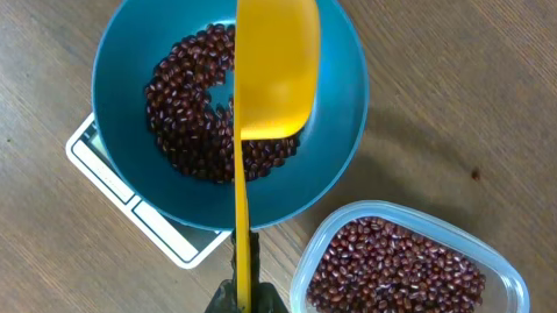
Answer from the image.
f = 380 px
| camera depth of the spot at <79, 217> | 327 mm |
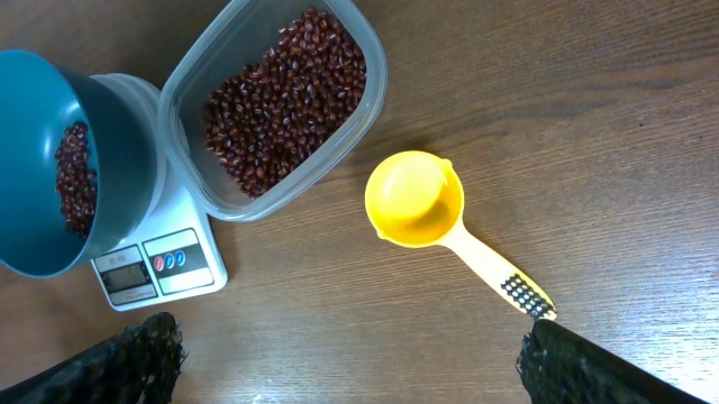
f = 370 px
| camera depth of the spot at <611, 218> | 230 mm |
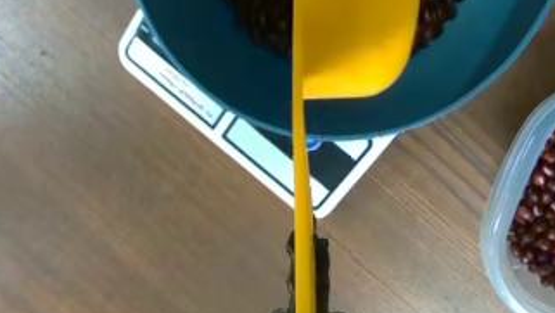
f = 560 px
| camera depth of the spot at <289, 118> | 226 mm |
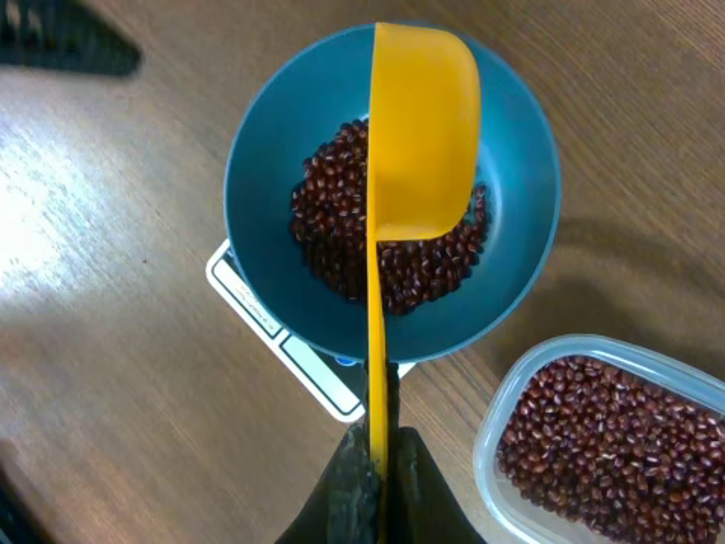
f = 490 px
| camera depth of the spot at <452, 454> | 333 mm |
